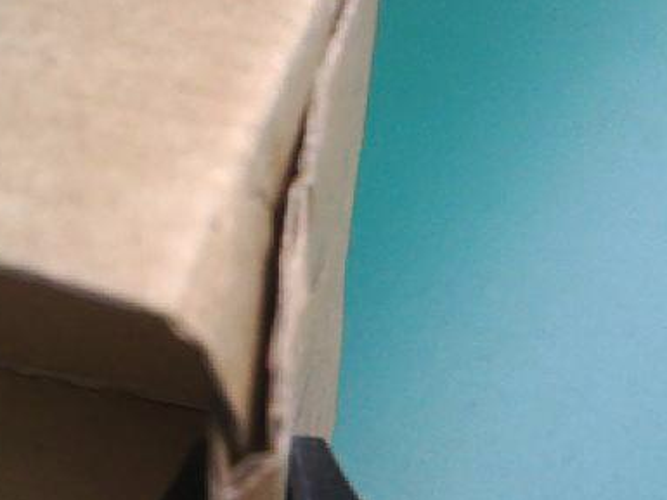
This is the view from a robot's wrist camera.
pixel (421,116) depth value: 346mm
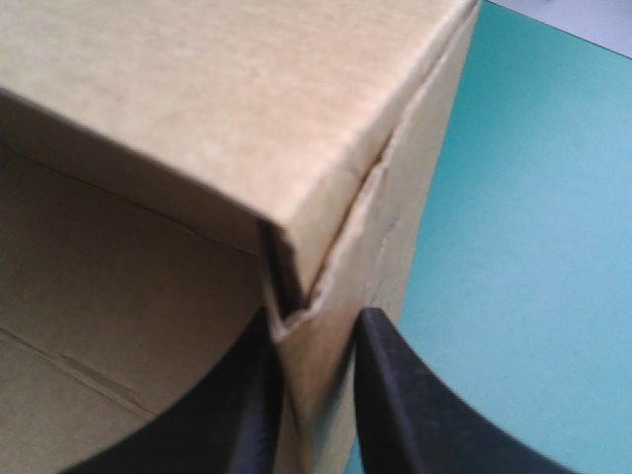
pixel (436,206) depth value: 300mm
